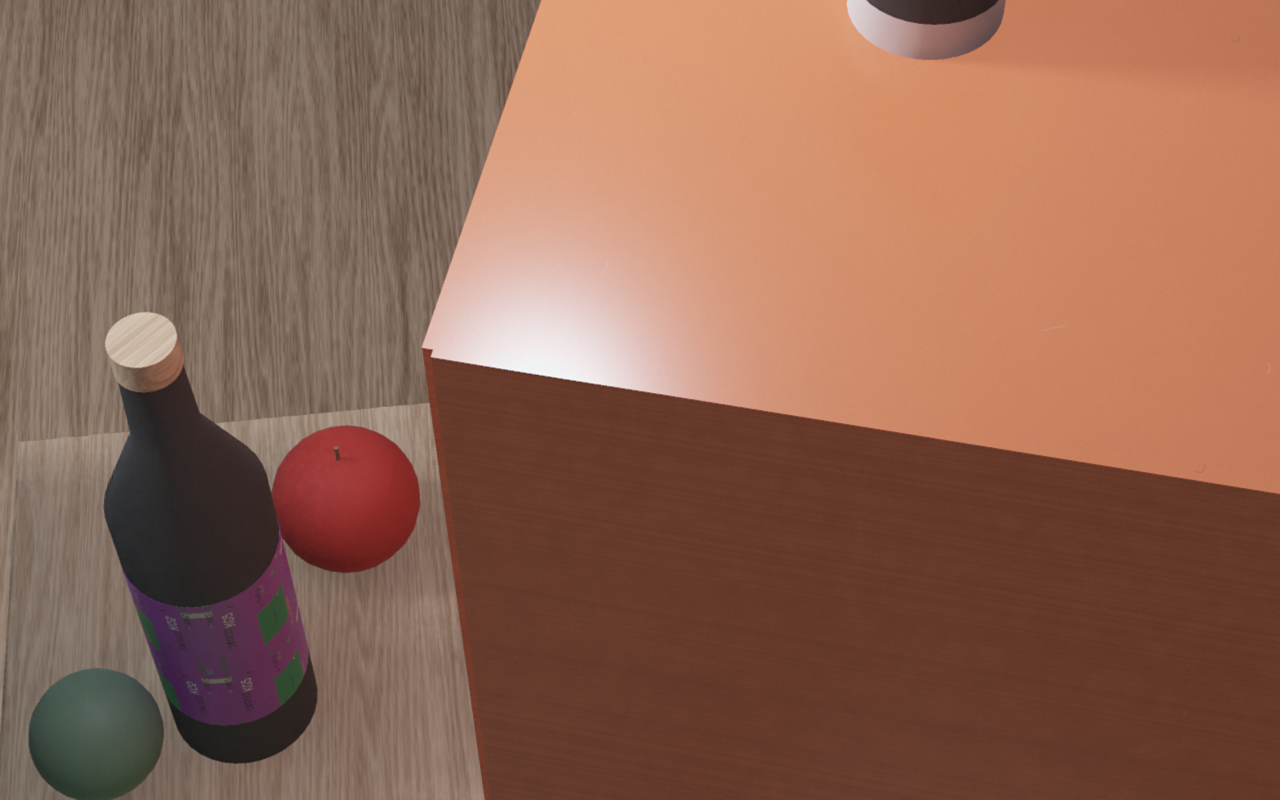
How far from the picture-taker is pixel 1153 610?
0.678m

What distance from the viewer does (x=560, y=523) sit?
70.8cm

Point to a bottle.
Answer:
(204,560)

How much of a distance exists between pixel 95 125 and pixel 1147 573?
2.122 metres

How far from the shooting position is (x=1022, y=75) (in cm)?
72.0

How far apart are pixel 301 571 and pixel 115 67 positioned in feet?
5.022

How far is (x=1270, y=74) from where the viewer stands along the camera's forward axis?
0.719 meters

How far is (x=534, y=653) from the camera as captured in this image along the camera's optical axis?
30.44 inches

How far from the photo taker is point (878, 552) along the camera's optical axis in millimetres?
685

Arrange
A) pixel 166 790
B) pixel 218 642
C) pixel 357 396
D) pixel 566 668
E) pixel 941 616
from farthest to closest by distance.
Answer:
pixel 357 396
pixel 166 790
pixel 218 642
pixel 566 668
pixel 941 616

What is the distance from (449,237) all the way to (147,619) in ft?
4.673

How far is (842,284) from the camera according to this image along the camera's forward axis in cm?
67.0

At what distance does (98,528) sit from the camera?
1.295 meters

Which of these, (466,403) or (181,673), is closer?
(466,403)

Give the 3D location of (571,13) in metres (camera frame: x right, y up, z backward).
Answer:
(-0.022, 0.122, -0.739)

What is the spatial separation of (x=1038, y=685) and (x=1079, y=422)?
11.8cm

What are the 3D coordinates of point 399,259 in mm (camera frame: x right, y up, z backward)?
(-256, 150, -2490)

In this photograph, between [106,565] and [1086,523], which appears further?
[106,565]
